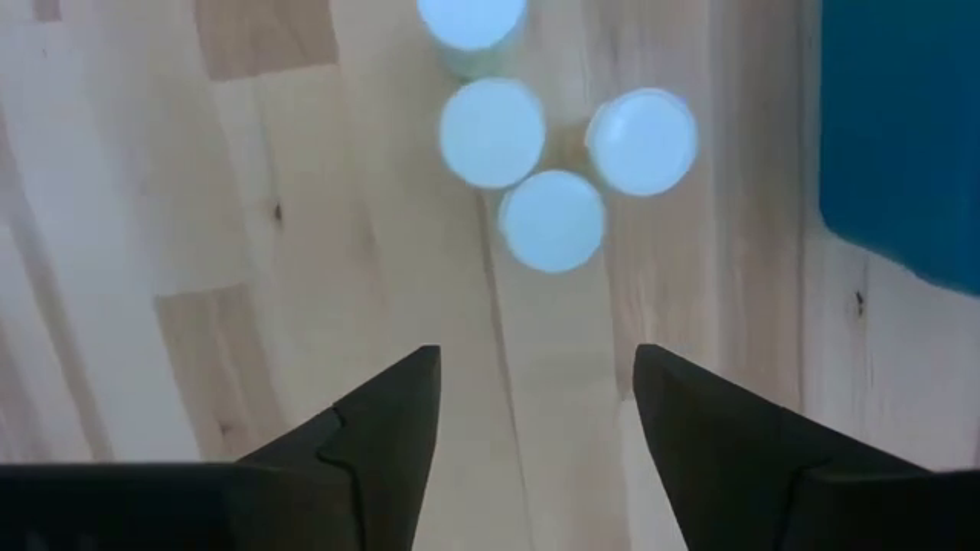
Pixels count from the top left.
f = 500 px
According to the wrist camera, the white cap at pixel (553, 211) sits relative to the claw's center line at 0.03 meters up.
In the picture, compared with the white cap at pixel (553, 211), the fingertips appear lower.
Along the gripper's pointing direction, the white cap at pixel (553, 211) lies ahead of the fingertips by 0.03 meters.
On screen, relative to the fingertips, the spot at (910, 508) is lower.
